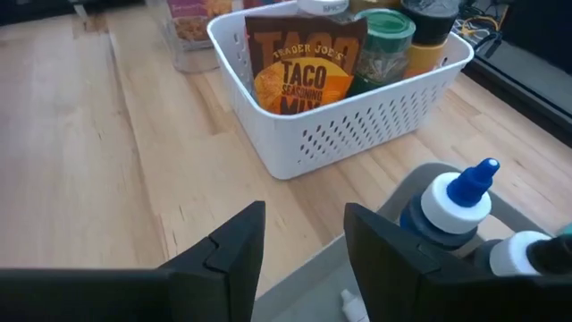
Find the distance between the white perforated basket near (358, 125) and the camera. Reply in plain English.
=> The distance between the lens and the white perforated basket near (358, 125) is 23.0cm.
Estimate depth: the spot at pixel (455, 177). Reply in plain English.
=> Seen from the camera, the spot at pixel (455, 177) lies at a depth of 14.3cm.
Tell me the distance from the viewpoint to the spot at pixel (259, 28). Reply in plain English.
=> In this image, the depth of the spot at pixel (259, 28) is roughly 18.9cm.
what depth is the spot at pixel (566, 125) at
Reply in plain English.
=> The distance between the lens and the spot at pixel (566, 125) is 28.7cm.
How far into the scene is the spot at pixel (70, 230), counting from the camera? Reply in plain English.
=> The range from the camera to the spot at pixel (70, 230) is 22.7cm.
